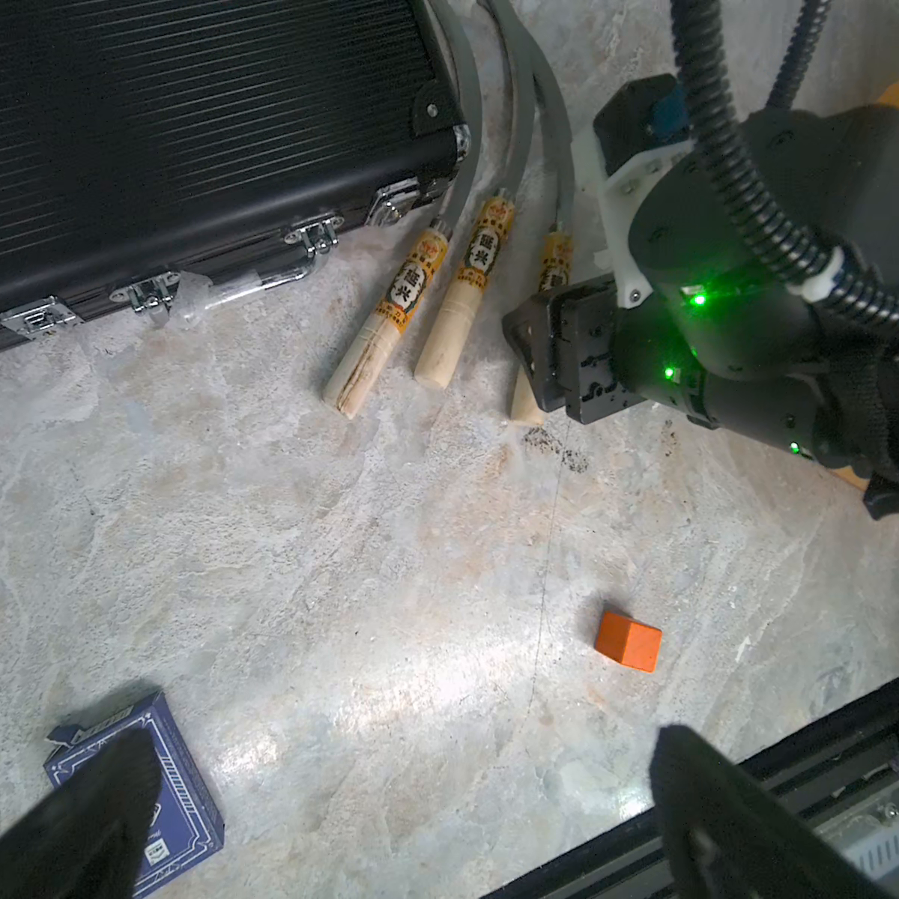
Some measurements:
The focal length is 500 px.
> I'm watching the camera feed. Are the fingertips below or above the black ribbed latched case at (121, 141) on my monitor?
below
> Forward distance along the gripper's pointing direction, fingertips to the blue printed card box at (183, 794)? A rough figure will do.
roughly 113 mm
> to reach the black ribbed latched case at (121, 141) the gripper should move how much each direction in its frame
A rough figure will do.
133 mm left, 106 mm up, 214 mm forward
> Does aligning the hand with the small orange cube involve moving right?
yes
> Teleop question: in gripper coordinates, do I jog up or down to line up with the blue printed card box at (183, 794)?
down
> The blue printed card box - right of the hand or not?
no
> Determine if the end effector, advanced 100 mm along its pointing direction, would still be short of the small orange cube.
yes
